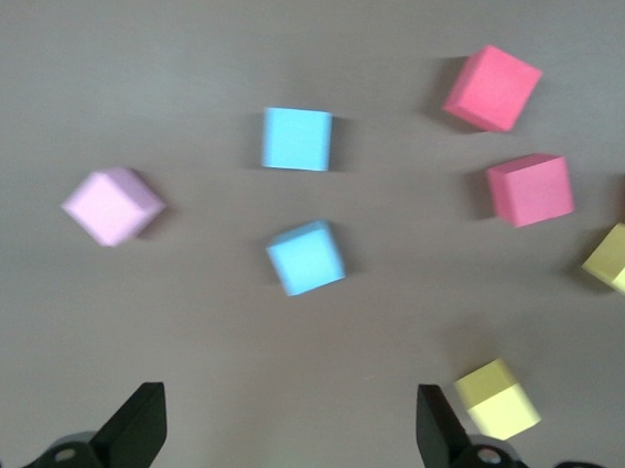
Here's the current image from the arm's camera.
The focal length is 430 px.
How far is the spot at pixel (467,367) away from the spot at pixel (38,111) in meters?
Roughly 0.621 m
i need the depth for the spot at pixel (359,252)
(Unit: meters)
Roughly 0.527 m
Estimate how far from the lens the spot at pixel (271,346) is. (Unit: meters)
Roughly 0.564 m
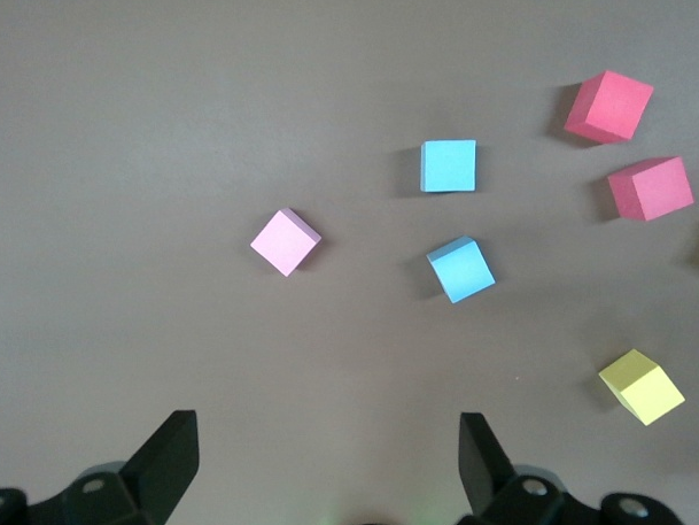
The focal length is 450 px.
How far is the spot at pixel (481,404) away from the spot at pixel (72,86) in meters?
Roughly 0.724 m
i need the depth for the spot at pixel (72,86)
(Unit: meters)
Roughly 0.602 m
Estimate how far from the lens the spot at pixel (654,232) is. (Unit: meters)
Roughly 0.593 m
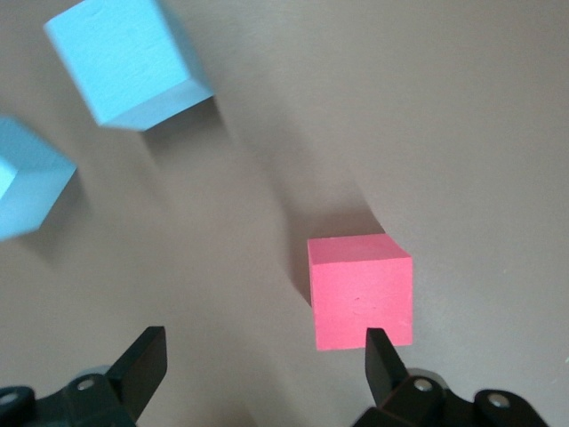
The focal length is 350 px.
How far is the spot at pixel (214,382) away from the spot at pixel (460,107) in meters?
Roughly 0.297 m
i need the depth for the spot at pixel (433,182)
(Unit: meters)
Roughly 0.259 m
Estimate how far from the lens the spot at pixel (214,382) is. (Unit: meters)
Roughly 0.298 m
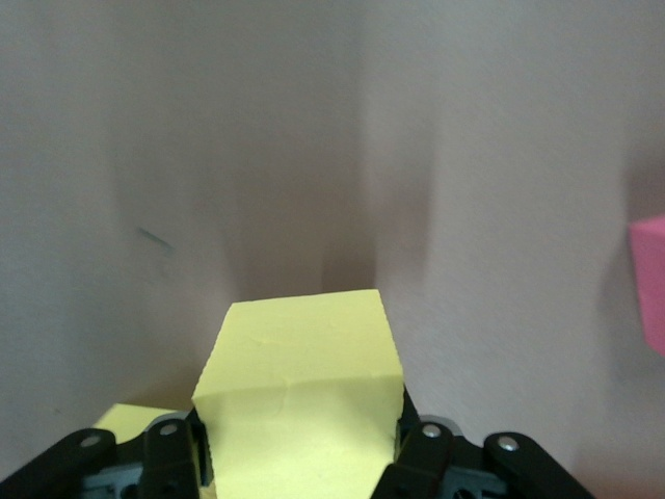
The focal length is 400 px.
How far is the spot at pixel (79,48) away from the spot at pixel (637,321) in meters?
Roughly 0.284 m
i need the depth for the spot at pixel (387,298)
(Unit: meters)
Roughly 0.194 m
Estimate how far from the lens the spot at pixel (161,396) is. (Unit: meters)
Roughly 0.214 m
